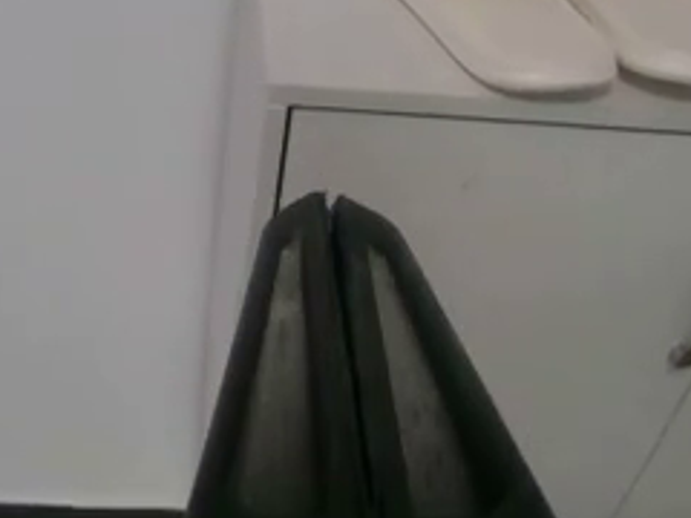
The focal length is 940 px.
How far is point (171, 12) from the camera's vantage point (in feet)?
1.813

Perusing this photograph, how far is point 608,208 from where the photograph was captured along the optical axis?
0.383 m

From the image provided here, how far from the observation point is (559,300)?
0.410m

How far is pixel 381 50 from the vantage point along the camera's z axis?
353mm

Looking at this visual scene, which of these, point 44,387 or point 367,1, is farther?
point 44,387

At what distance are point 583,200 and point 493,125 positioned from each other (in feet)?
0.181

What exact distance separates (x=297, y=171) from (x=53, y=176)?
31.6 cm

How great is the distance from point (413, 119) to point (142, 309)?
1.284 ft

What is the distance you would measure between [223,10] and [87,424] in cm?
37.1

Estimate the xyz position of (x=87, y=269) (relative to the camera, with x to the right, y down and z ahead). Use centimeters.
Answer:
(-18.4, 0.7, 65.3)

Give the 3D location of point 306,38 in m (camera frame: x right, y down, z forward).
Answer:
(-0.015, -0.082, 0.349)

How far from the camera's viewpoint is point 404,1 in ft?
1.273

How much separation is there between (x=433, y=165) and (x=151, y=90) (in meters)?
0.281

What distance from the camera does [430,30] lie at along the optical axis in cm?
37.2

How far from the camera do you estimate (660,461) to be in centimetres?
49.5

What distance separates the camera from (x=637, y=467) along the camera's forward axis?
1.630 ft

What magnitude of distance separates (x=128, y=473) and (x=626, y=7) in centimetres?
57.9

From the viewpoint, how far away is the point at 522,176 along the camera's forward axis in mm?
365

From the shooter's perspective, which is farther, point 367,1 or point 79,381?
point 79,381

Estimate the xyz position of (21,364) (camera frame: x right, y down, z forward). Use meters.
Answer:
(-0.250, 0.080, 0.701)
